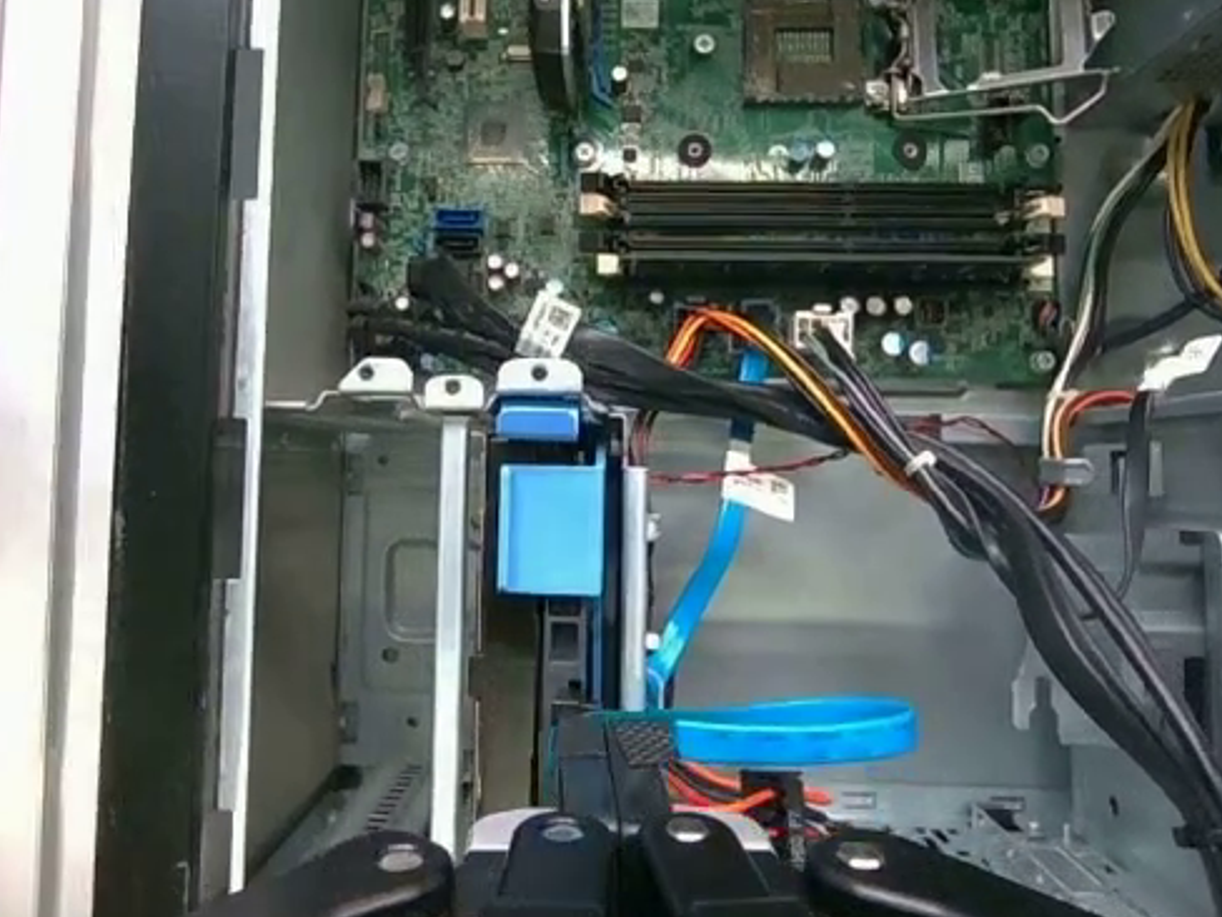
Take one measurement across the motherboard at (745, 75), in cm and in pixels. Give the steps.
Physical size: about 23.3 cm
Opposite edges: (363, 72), (1044, 79)
Size in pixels = sqrt((1044 - 363)^2 + (79 - 72)^2) = 681 px
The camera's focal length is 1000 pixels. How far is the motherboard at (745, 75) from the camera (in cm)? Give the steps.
Depth = focal length * physical size / size in pixels = 1000 * 23.3 / 681 = 34.2 cm
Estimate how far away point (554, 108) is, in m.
0.354
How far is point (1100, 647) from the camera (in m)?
0.249
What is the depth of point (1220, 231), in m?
0.346
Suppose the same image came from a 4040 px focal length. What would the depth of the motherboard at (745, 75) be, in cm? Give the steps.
Depth = focal length * physical size / size in pixels = 4040 * 23.3 / 681 = 138.2 cm
